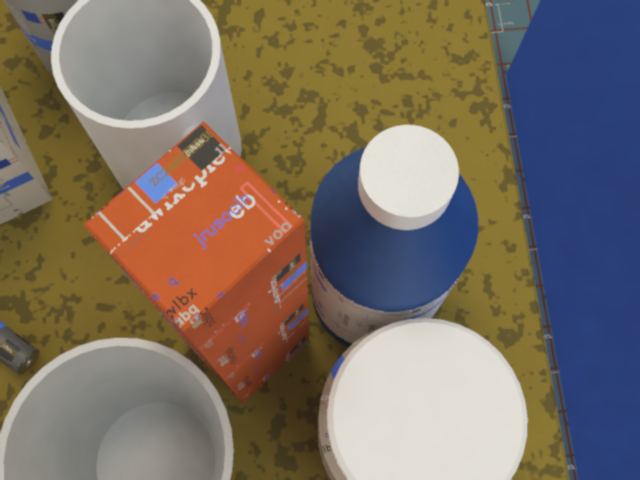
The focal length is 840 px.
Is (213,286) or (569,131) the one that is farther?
(569,131)

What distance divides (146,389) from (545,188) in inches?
34.46

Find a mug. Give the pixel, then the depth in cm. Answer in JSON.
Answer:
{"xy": [143, 78], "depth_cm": 41.6}

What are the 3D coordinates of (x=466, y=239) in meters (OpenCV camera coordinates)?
(0.051, 0.000, 0.292)

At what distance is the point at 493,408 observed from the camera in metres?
0.295

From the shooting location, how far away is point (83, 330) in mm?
404

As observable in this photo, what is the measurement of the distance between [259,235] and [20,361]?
0.211 meters

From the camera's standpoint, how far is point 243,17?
454mm

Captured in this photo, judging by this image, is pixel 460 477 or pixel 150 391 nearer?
pixel 460 477

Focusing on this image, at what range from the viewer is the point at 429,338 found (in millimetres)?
303

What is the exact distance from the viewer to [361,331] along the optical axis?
1.161 feet

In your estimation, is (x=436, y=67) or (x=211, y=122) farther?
(x=436, y=67)

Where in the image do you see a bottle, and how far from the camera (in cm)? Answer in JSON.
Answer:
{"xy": [389, 233], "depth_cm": 27.1}

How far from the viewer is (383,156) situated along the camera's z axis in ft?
0.842

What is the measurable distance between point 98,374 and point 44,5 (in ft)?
0.525

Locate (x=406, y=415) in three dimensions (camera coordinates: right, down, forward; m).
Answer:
(0.030, 0.062, 0.295)

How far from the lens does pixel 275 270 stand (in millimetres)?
242

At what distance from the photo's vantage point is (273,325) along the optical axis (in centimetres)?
30.4

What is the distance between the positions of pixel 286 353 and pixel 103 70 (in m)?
0.155
